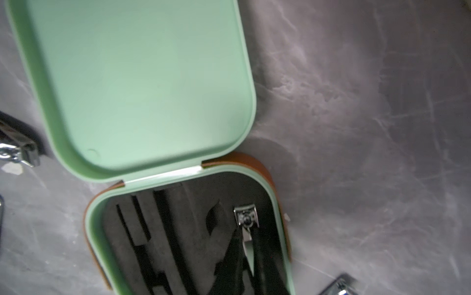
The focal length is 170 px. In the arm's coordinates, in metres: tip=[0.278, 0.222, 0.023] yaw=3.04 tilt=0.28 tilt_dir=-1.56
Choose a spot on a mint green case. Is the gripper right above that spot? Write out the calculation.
Mint green case: pixel (138, 71)
Where the gripper would land: (239, 239)
Offset right in the image ≈ -0.051 m
Offset up in the image ≈ 0.085 m
Image right, in the arm's axes = (cos(yaw), sin(yaw)) = (cos(3.04), sin(3.04)) = (-0.995, 0.101)
Image up, in the arm's axes = (-sin(yaw), cos(yaw)) = (-0.101, -0.995)
Move = offset right × image right + offset up × image up = -0.051 × (-0.995, 0.101) + 0.085 × (-0.101, -0.995) = (0.042, -0.090) m
Goal = tip + move = (0.278, 0.222) + (0.042, -0.090) = (0.320, 0.132) m
Distance to move = √(0.042² + (-0.090)²) = 0.099 m
Lined up (within 0.02 m)? 0.099 ≥ 0.02, so no
